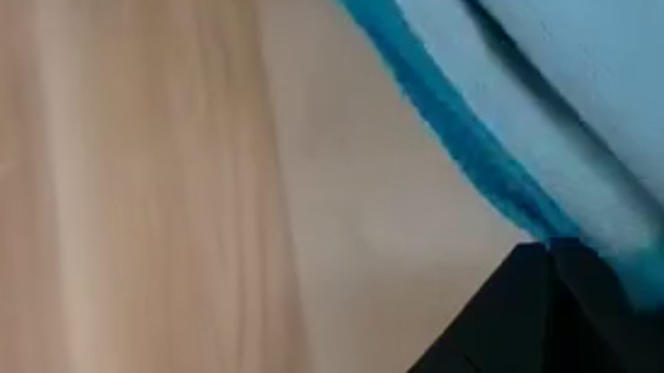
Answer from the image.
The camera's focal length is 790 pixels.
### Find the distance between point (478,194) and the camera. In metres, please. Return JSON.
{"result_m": 0.120}

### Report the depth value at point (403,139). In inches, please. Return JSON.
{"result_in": 4.9}

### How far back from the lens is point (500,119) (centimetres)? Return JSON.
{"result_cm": 11.4}

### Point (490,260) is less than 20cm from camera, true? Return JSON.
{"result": true}

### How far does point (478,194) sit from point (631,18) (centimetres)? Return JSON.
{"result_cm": 3.5}

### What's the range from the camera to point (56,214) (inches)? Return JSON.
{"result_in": 5.9}

